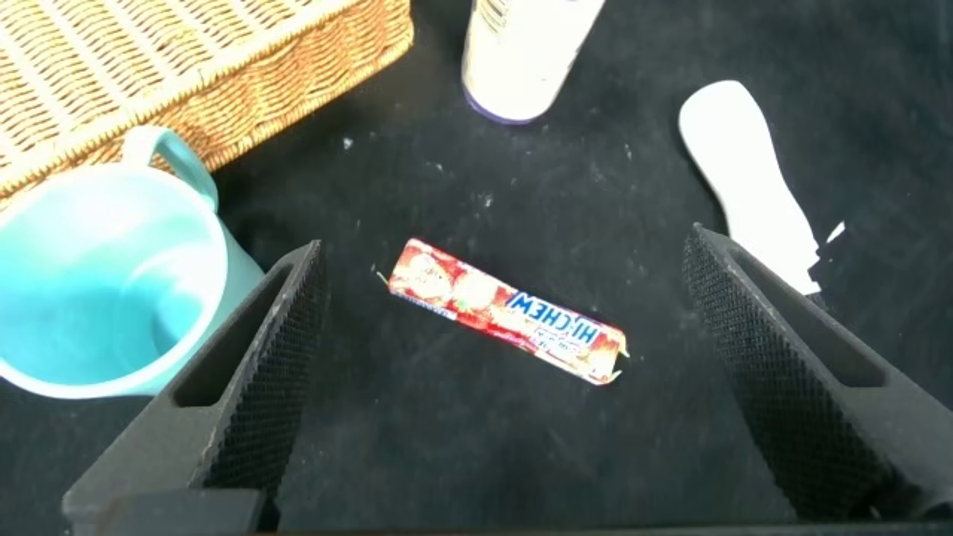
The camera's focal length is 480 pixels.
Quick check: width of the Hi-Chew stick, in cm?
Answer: 2.6 centimeters
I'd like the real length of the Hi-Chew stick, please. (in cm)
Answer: 12.5 centimeters
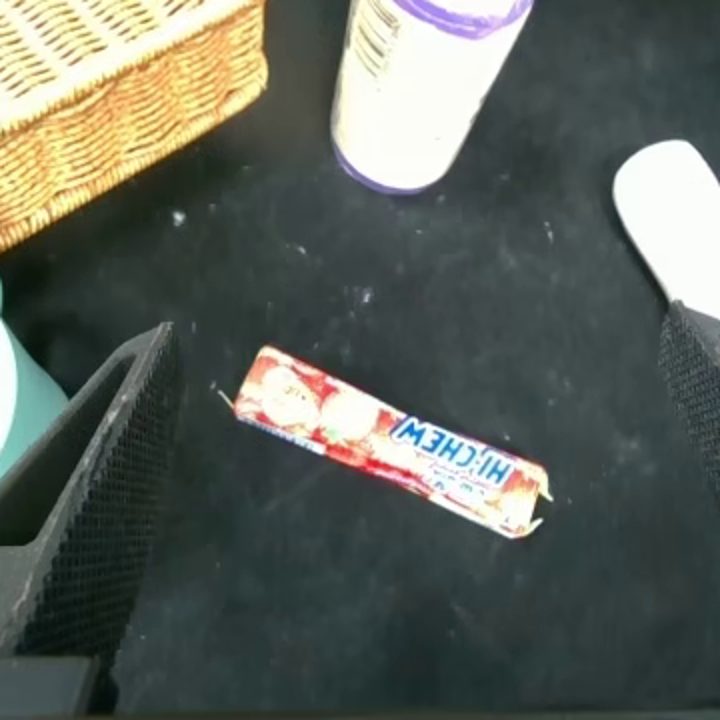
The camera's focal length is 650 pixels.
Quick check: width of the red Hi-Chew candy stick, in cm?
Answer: 2.6 centimeters
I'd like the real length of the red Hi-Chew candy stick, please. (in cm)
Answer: 12.5 centimeters
